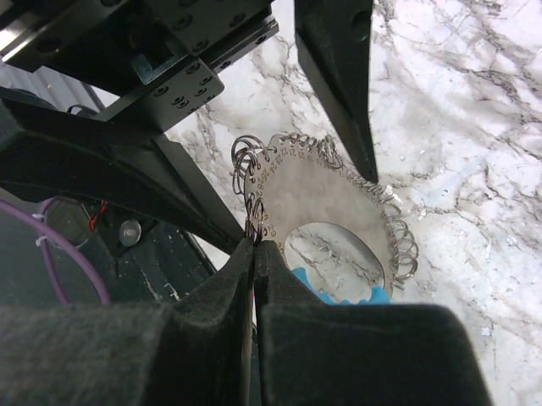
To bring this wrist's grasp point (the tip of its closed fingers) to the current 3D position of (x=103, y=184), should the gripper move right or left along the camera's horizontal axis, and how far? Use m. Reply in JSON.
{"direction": "left", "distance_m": 0.049}

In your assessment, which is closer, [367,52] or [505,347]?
[367,52]

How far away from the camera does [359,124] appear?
0.133 m

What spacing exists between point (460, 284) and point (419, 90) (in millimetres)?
173

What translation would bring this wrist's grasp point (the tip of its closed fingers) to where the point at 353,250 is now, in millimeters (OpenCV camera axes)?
(79, 23, 148)

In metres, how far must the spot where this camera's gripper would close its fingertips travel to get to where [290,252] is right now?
0.171

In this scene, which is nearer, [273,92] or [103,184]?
[103,184]

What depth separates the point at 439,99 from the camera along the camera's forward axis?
295 mm

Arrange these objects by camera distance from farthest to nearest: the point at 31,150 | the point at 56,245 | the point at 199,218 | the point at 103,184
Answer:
1. the point at 56,245
2. the point at 199,218
3. the point at 103,184
4. the point at 31,150

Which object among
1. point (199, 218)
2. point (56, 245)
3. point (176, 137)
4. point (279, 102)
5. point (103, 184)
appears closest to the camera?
point (103, 184)

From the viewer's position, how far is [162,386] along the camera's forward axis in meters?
0.030

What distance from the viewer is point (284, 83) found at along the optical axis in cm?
34.8

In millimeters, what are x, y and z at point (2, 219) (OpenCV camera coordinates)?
(-370, 20, 451)

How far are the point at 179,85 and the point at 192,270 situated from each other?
0.247m

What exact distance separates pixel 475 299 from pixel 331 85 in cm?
22.6

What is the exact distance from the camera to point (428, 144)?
11.48 inches

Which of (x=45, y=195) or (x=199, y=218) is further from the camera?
(x=45, y=195)

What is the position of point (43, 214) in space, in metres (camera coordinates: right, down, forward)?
(-0.296, 0.013, 0.426)

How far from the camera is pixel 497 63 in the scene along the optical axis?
11.19 inches

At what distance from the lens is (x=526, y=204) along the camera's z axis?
26.0 cm

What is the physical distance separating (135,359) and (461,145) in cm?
31.3

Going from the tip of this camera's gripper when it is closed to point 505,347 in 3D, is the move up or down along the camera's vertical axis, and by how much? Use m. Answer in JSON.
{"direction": "down", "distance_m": 0.090}

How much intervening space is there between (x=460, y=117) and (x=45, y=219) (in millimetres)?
485

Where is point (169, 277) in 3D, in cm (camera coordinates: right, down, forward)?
(-10.9, 7.8, 35.4)

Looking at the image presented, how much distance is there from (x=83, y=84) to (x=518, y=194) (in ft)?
1.689

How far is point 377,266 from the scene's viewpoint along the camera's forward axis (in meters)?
0.288

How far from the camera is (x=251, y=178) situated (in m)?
0.168
